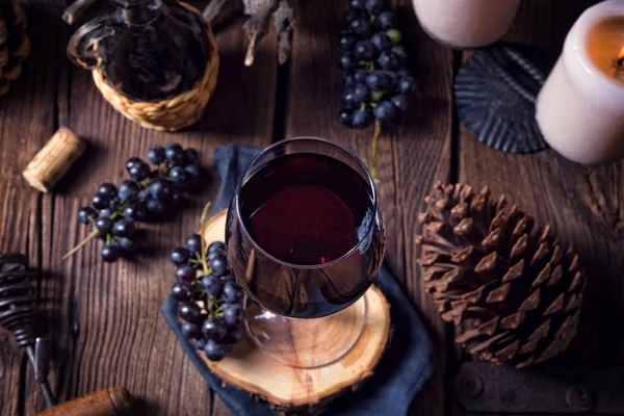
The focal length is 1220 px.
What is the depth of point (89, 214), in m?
0.819
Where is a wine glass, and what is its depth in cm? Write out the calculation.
Position in the image: (305, 250)
Edges: (305, 137), (305, 366)
Size in the image = 366 − 137 = 229 px
True size ≈ 12.9 cm
Depth = focal length × true size ÷ size in the image = 1220 × 12.9 ÷ 229 = 68.7 cm
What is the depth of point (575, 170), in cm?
83.3
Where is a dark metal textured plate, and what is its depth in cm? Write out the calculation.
Position in the image: (502, 96)
Edges: (502, 44), (504, 151)
Size in the image = √((504 − 502)² + (151 − 44)²) = 107 px
True size ≈ 7.3 cm
Depth = focal length × true size ÷ size in the image = 1220 × 7.3 ÷ 107 = 83.2 cm
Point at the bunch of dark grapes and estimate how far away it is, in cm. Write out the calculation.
Position in the image: (138, 198)
Edges: (65, 257), (193, 149)
Size in the image = √((193 − 65)² + (257 − 149)²) = 167 px
True size ≈ 11.2 cm
Depth = focal length × true size ÷ size in the image = 1220 × 11.2 ÷ 167 = 81.8 cm
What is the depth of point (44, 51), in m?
0.857
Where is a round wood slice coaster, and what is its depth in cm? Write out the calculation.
Position in the image: (304, 379)
Edges: (200, 352), (374, 364)
Size in the image = √((374 − 200)² + (364 − 352)²) = 174 px
True size ≈ 11.0 cm
Depth = focal length × true size ÷ size in the image = 1220 × 11.0 ÷ 174 = 77.1 cm
